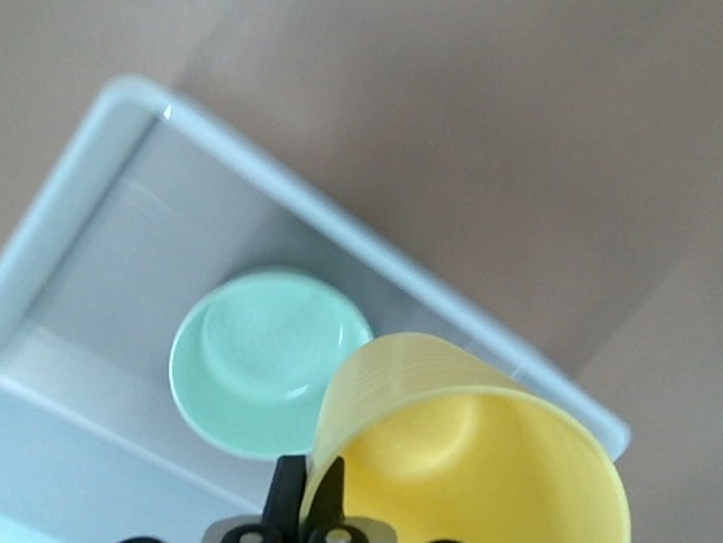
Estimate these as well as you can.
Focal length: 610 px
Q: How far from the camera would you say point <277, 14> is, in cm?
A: About 33.3 cm.
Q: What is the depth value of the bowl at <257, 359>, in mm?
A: About 399 mm.
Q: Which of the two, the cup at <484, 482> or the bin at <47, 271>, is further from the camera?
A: The bin.
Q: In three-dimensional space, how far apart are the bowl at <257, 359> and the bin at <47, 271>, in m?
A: About 0.141 m.
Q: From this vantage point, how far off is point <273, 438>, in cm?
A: About 39.1 cm.
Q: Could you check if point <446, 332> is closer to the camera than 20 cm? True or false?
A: False.
